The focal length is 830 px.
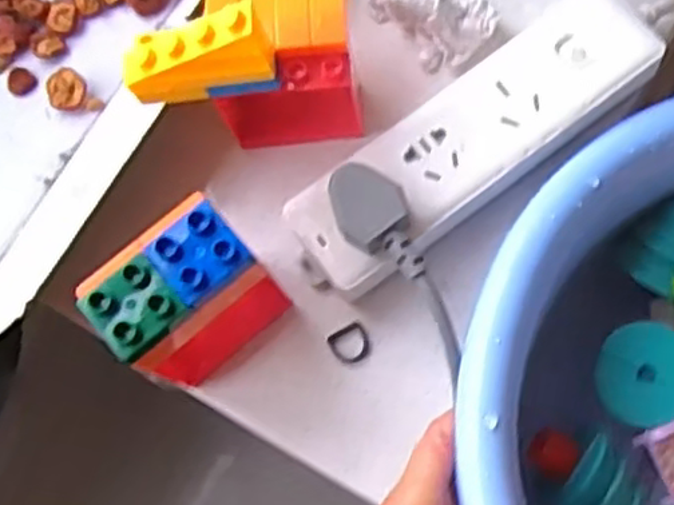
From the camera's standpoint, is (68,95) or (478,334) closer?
(478,334)

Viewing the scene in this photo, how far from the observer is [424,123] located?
400mm

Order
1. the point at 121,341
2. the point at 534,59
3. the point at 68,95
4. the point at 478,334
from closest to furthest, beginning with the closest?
1. the point at 121,341
2. the point at 478,334
3. the point at 534,59
4. the point at 68,95

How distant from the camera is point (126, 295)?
33.1 centimetres

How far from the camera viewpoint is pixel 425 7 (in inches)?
16.72

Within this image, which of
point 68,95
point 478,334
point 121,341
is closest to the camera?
point 121,341

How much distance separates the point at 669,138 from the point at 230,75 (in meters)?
0.21

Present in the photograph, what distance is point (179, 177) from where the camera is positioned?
0.42 metres

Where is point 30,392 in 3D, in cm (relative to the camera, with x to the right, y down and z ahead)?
(-37.3, 17.3, 106.5)

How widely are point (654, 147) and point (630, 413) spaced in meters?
0.14

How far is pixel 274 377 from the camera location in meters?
0.40

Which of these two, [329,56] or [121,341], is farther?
[329,56]

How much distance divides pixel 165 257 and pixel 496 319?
0.14 m

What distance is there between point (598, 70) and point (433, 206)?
0.350 feet

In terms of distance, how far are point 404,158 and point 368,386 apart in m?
0.11

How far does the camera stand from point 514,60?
0.40 meters

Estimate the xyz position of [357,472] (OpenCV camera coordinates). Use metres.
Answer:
(0.010, 0.104, 0.389)

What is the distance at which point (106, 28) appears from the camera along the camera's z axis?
46.6 centimetres

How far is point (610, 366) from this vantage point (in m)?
0.42

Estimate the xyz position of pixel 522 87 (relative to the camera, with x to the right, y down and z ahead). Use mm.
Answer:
(91, -81, 398)

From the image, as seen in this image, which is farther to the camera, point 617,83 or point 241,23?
point 617,83

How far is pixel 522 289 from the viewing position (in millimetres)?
366

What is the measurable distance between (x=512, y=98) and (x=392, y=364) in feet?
0.47
